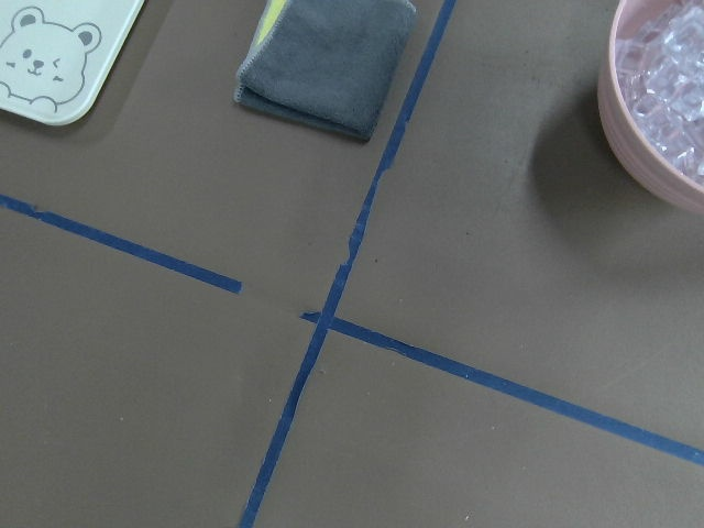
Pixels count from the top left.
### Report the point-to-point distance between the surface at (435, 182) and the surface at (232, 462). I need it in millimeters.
264

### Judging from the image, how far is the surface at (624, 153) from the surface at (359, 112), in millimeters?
196

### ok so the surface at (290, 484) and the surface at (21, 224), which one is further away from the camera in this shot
surface at (21, 224)

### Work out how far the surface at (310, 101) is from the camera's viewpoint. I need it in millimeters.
415

